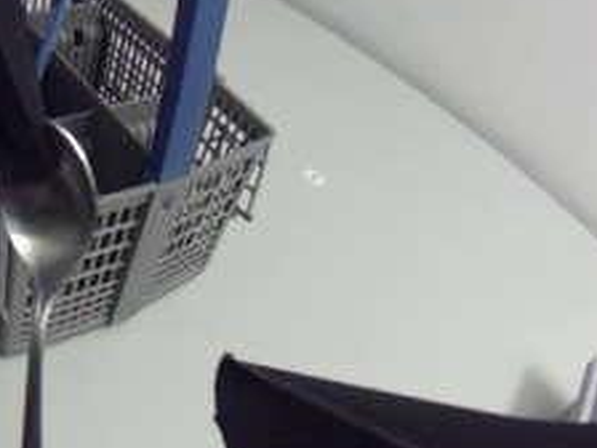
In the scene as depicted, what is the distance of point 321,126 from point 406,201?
0.106 metres

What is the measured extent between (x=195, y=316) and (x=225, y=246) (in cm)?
6.5

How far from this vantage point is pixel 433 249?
0.500 meters

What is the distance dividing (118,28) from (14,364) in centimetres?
22.4

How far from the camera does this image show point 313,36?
69.4cm

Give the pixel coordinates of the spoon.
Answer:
(35, 342)

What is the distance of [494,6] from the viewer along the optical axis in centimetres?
62.3

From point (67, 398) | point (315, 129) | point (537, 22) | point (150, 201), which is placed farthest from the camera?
point (537, 22)

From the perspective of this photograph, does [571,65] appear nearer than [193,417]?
No

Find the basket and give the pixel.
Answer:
(107, 166)

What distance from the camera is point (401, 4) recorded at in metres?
0.677

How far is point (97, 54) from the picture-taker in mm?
388

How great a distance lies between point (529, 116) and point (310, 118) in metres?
0.277

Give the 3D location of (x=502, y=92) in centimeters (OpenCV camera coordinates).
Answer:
(24.3, -14.4, 66.4)

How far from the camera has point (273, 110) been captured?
54.7cm

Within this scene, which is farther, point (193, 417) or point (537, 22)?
point (537, 22)

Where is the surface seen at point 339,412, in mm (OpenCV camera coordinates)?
(6, 24, 76)

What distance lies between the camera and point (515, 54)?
0.635m

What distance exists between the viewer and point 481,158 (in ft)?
2.123
